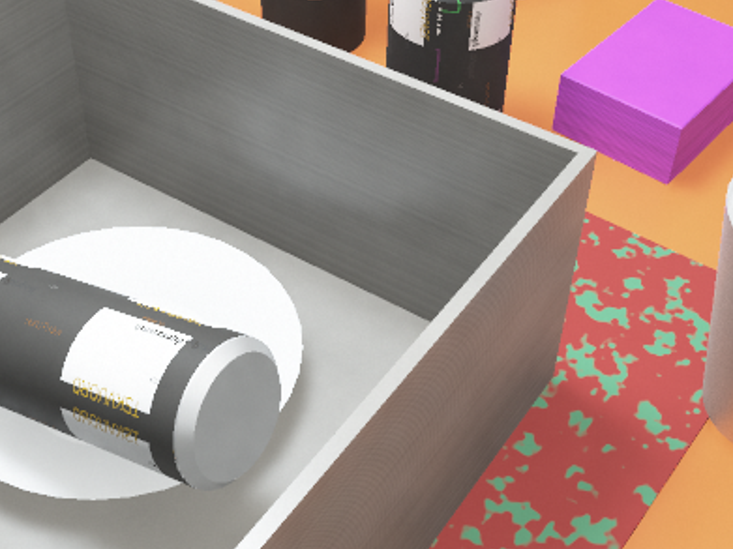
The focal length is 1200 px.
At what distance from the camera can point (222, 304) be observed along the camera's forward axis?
0.514 meters

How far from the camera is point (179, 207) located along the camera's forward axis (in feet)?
1.875

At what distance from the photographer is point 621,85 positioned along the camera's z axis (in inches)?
23.57

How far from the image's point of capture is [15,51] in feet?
1.711

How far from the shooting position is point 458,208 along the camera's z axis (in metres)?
0.470

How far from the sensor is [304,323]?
0.519 meters
